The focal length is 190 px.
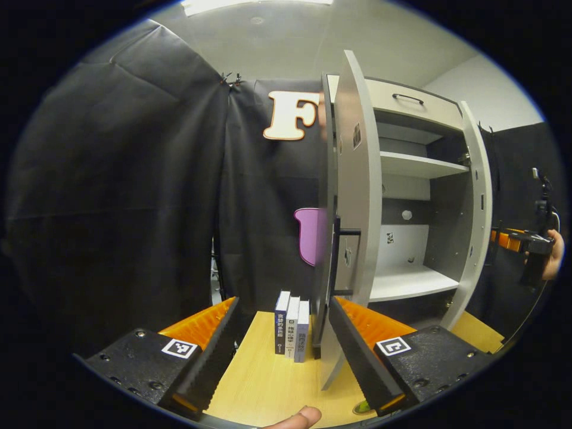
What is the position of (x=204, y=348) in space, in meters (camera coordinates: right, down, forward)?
(-0.042, 0.077, 0.067)

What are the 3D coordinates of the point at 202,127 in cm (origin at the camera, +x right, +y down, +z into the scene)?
(-30.3, -36.2, 57.8)

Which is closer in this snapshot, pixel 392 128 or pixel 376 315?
pixel 376 315

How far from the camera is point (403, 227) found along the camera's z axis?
0.678 meters

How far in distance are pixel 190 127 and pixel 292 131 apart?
1.391ft

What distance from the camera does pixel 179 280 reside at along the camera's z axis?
1.594 feet

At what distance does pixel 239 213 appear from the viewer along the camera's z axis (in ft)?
2.611

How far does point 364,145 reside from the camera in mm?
201

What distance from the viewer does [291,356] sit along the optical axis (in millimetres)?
502

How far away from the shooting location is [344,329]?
100mm

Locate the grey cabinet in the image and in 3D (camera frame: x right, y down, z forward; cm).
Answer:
[416, 179], at (56.1, -17.6, 67.0)

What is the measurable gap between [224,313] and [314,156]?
76.0 centimetres

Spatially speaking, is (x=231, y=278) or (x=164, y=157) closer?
(x=164, y=157)

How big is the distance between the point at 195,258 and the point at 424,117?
3.057 feet

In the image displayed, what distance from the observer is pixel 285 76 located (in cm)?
76.0

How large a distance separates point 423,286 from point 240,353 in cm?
70.5

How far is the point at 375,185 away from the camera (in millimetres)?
188

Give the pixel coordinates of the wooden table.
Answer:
(267,381)

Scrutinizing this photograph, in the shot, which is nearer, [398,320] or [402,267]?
[398,320]
